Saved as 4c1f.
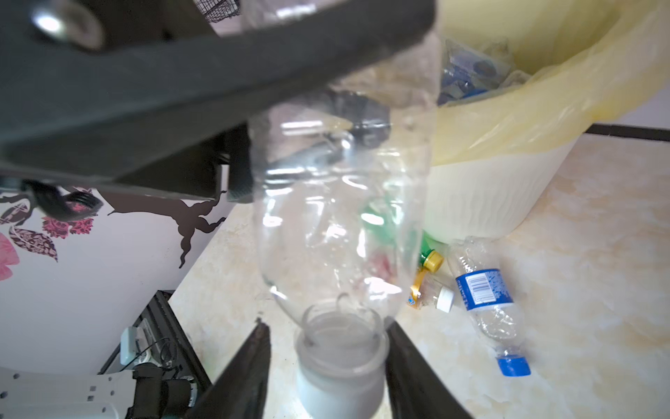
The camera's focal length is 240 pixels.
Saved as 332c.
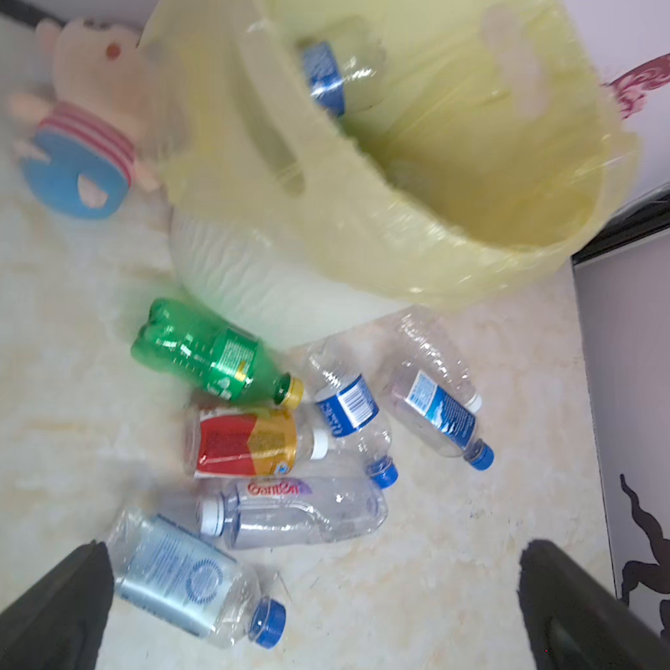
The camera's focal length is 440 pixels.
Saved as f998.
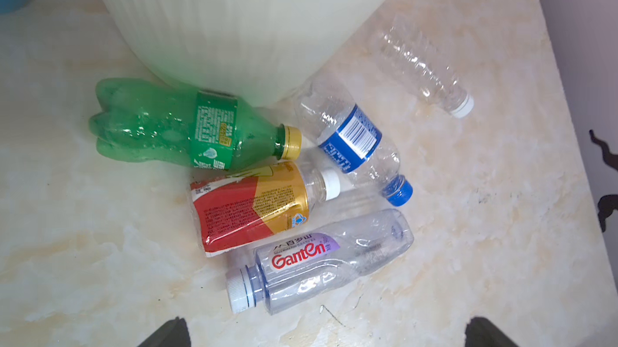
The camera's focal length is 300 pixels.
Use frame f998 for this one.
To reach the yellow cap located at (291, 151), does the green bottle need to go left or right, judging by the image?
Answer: right
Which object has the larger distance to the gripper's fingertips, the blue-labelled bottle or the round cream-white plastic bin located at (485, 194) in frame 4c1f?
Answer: the blue-labelled bottle
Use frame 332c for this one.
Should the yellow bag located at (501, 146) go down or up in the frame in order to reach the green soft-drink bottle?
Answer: down
